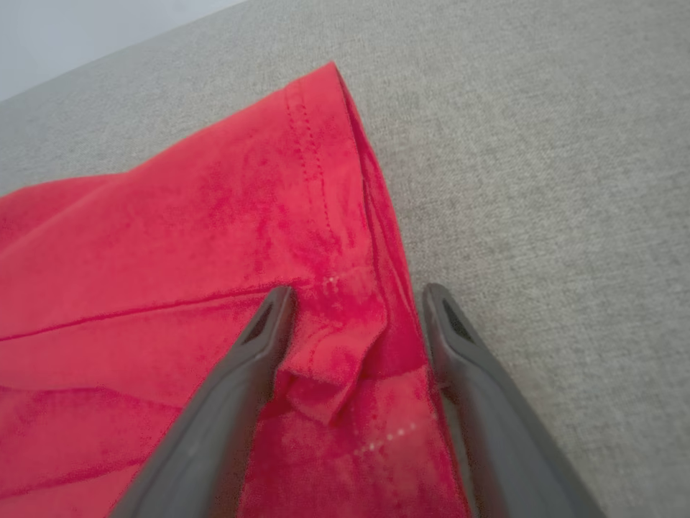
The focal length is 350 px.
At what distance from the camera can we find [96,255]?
12.3 cm

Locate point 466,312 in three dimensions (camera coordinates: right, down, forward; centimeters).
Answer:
(3.3, 1.4, 9.3)

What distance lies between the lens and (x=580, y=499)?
0.048 meters

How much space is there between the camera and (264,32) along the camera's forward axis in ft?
0.711

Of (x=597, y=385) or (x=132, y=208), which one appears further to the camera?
(x=132, y=208)

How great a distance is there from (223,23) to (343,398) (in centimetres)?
27.0

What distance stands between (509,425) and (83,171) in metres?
0.217

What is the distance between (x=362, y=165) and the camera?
11.5cm

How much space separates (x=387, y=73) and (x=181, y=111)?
4.18 inches

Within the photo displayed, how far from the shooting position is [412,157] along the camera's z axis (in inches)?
4.90

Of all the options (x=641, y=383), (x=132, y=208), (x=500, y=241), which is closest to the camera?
(x=641, y=383)

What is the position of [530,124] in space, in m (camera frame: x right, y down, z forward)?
(0.062, -0.045, 0.117)

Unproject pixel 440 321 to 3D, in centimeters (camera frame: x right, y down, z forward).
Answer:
(2.4, 1.6, 8.6)

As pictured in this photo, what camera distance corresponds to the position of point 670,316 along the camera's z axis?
77mm

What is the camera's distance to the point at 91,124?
21.6cm

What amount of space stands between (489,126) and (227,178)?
91 millimetres

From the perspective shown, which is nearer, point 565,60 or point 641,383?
point 641,383

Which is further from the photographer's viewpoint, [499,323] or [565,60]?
[565,60]

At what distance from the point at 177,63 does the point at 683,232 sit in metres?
0.262

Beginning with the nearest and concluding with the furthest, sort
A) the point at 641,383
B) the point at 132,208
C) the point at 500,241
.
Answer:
the point at 641,383, the point at 500,241, the point at 132,208

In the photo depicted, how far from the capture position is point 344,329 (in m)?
0.095

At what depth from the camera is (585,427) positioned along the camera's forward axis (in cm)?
7.2

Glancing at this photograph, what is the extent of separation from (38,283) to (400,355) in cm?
12.6
